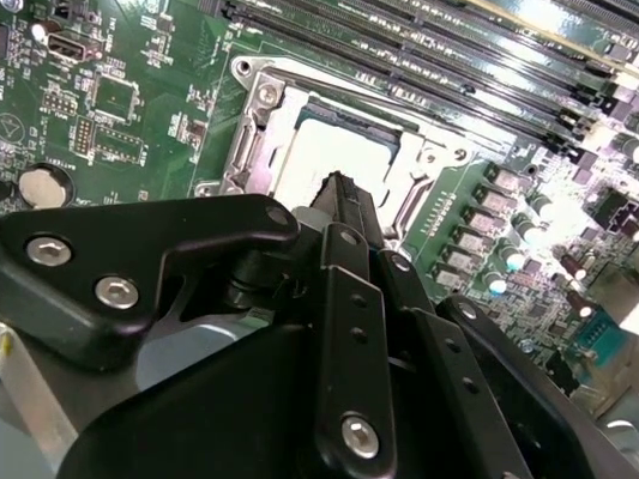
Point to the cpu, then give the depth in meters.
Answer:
[348, 150], 0.191 meters

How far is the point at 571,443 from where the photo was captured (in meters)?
0.091

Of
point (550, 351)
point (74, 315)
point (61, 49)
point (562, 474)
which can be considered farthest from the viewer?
point (550, 351)

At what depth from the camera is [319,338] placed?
8.2cm

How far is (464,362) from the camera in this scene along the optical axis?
0.093 m

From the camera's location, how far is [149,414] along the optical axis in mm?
63

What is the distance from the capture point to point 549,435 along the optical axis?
96mm

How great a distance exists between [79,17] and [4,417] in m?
0.153

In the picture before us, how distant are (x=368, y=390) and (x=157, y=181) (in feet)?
0.534

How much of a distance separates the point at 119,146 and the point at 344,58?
101 millimetres

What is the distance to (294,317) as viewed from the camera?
10.3cm

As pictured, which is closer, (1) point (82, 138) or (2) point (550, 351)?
(1) point (82, 138)

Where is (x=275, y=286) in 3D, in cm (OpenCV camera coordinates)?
(-1.1, 1.1, 11.3)

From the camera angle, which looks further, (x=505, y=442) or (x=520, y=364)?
(x=520, y=364)

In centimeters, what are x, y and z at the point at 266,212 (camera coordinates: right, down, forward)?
(-1.3, -0.6, 11.4)

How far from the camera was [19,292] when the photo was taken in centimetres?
6.7

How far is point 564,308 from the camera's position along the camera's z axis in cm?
23.8

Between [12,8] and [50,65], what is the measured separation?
22mm
